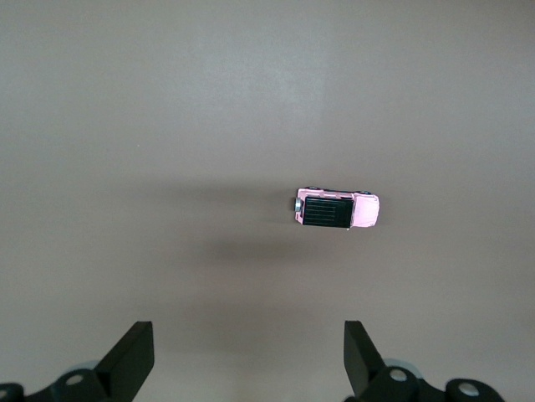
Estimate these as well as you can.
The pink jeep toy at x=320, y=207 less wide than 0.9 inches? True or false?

False

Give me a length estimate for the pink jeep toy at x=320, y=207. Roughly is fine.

~5 inches

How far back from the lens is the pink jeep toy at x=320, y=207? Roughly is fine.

~18 inches

